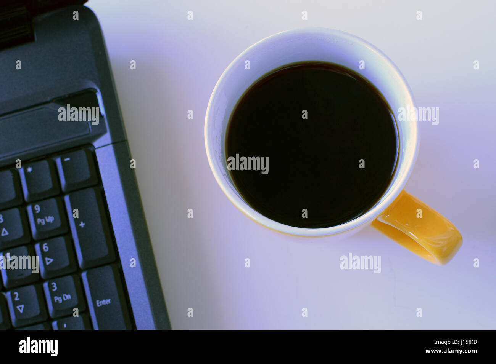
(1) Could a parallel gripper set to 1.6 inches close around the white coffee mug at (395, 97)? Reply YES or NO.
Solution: NO
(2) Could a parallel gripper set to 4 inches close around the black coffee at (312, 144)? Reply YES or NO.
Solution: YES
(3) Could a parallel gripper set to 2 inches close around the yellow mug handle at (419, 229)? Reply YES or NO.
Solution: YES
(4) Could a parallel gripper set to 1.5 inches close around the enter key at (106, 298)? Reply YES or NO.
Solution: YES
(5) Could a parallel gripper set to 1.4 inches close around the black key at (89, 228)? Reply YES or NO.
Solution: YES
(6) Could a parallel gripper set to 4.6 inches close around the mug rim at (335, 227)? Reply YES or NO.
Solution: YES
